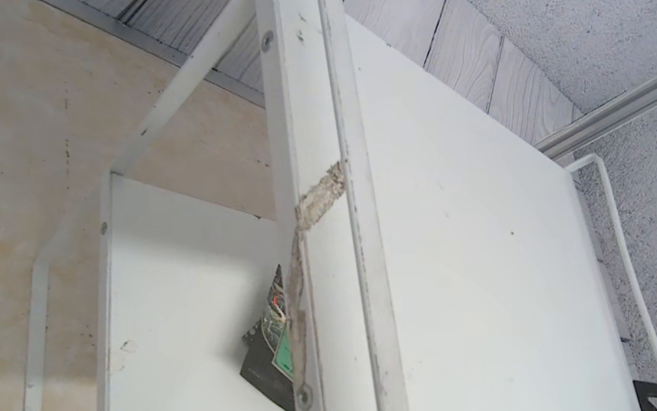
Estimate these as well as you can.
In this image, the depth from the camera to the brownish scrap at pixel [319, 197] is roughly 181 mm.
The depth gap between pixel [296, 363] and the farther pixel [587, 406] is 112 mm.
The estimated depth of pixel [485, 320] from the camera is 227 mm.
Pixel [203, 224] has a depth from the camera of 354 mm.
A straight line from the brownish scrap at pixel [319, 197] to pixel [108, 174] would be 197 mm long.
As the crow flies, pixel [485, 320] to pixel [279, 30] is 145 mm.
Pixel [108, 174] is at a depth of 325 mm.
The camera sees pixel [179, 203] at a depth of 349 mm.
